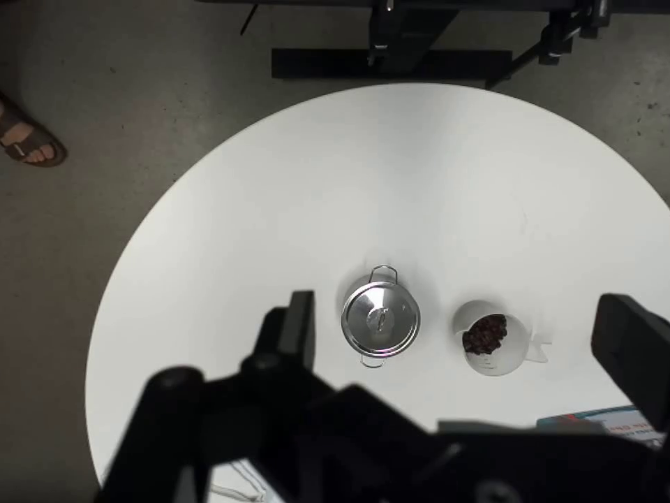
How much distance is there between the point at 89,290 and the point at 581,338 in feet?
4.321

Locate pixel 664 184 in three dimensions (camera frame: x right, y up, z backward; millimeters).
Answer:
(923, 189, -1399)

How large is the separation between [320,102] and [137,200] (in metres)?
0.954

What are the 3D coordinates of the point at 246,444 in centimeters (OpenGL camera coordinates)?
(-2.0, -4.3, -11.4)

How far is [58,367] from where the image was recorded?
154.8 cm

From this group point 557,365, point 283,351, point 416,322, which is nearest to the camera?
point 283,351

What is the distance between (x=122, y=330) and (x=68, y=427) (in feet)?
3.559

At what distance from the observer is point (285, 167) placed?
68.0 centimetres

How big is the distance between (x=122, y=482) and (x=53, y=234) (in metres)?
1.588

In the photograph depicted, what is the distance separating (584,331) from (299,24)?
1.074 meters

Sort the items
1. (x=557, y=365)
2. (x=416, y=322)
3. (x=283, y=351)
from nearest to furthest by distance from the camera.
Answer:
(x=283, y=351), (x=416, y=322), (x=557, y=365)

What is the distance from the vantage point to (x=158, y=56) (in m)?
1.390

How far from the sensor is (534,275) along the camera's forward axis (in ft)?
2.323

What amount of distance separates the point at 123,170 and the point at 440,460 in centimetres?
151.2

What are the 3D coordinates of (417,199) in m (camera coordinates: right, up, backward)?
(0.112, 0.071, -0.690)

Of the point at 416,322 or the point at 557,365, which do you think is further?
the point at 557,365

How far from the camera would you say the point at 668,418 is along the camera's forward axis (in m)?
0.122

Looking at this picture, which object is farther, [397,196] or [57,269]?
[57,269]

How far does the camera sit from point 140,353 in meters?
0.728

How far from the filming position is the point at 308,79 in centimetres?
136.3

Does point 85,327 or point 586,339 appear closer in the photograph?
point 586,339

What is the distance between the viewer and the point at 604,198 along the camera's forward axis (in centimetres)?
68.8

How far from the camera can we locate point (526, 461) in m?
0.087
